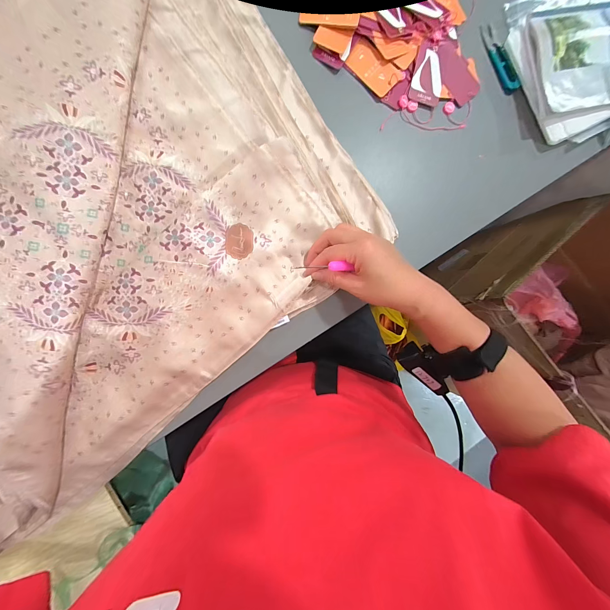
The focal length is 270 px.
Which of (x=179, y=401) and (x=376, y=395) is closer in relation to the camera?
(x=179, y=401)

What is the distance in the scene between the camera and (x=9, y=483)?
0.937ft

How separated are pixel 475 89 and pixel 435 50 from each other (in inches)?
3.12

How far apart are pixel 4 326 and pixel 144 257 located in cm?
15.7

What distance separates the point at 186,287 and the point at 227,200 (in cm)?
11.6

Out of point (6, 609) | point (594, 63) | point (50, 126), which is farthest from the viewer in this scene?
point (594, 63)

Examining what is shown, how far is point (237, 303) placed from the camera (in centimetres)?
34.0

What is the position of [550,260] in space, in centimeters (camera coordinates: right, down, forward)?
(73.3, -13.3, 80.3)

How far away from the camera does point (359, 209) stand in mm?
374

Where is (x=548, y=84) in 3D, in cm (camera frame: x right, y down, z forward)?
(33.8, -30.6, 37.4)

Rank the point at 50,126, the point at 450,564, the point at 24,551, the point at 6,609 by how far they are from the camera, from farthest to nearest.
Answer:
1. the point at 24,551
2. the point at 50,126
3. the point at 6,609
4. the point at 450,564

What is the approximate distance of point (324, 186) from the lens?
0.36 meters

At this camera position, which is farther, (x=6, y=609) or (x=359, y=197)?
(x=359, y=197)

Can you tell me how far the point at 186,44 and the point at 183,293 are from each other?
0.31 metres

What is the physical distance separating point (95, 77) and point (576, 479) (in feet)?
1.98

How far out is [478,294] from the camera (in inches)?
23.13

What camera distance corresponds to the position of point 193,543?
166 millimetres

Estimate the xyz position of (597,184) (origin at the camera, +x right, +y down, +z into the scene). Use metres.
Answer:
(0.722, -0.297, 0.665)

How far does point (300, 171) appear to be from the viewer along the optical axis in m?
0.34

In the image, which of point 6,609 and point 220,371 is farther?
point 220,371

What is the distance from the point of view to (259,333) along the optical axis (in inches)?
13.63

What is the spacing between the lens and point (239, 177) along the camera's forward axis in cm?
32.3

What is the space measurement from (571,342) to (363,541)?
0.95 meters
